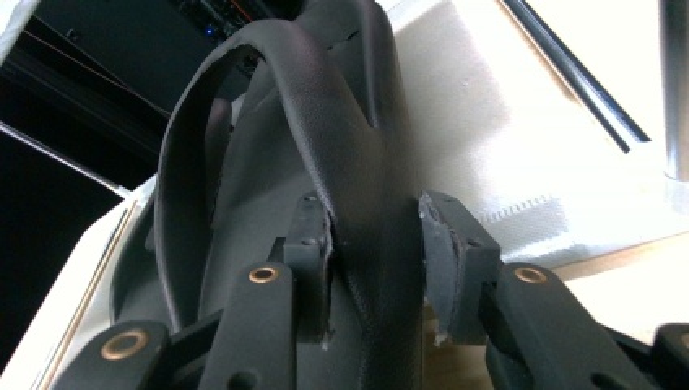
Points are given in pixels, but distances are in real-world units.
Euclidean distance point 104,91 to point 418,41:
1.6 metres.
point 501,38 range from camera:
0.2 metres.
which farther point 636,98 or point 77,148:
Point 77,148.
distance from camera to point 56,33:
1.3 metres.
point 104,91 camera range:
1.4 metres.
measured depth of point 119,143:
1.4 metres.
